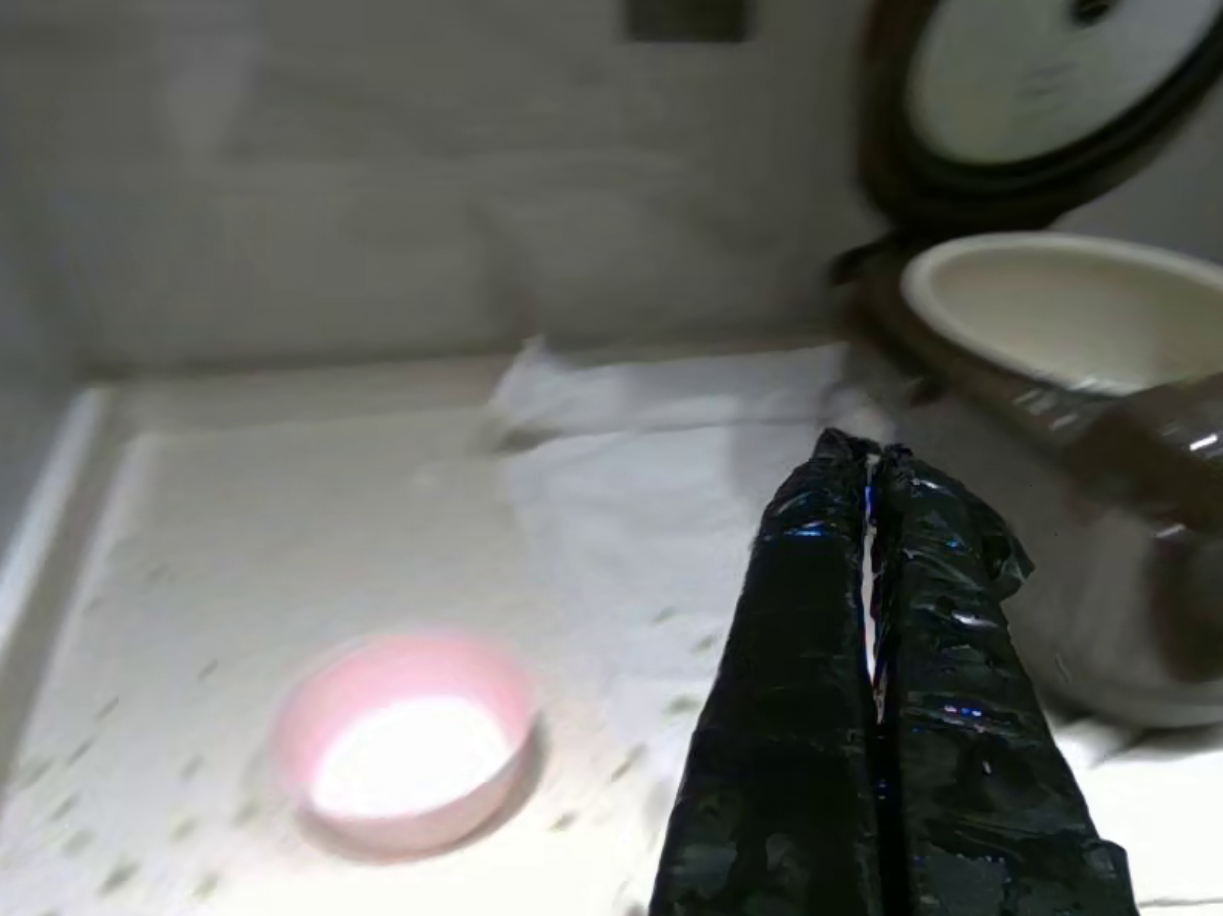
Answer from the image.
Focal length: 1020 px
Side to side, the width of the pink bowl near (407, 722) is about 11cm.
The distance between the lens and the pink bowl near (407, 722) is 51cm.
